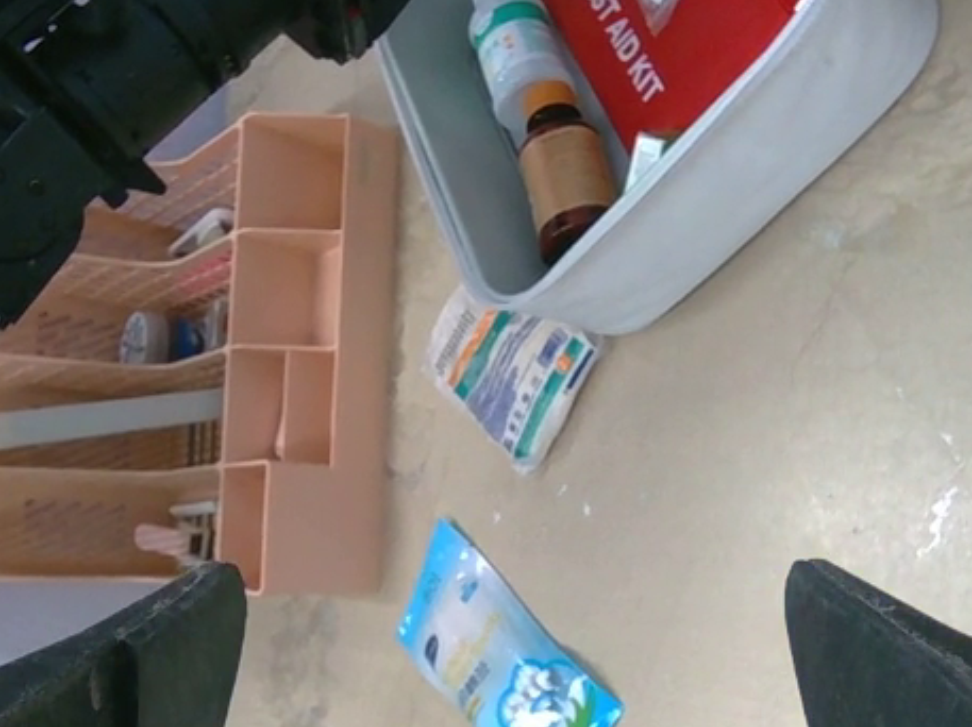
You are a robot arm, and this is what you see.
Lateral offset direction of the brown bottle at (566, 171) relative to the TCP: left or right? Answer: right
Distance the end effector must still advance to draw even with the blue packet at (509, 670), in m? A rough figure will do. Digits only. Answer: 0.16
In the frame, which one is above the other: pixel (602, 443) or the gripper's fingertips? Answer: pixel (602, 443)
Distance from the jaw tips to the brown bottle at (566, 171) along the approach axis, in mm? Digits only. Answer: 328
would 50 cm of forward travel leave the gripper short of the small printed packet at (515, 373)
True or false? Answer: false
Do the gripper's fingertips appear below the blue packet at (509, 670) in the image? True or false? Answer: false
